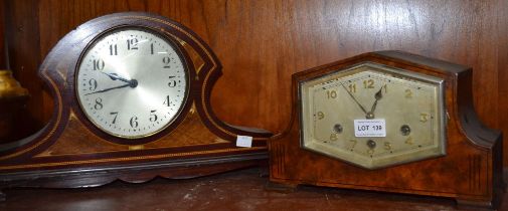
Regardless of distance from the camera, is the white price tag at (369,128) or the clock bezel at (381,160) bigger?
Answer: That would be the clock bezel.
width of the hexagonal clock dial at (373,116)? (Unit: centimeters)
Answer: It measures about 23 cm.
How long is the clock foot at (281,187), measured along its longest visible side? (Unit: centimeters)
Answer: Probably 5 cm.
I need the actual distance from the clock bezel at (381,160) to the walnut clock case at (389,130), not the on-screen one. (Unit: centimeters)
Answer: It comes to 5 cm.
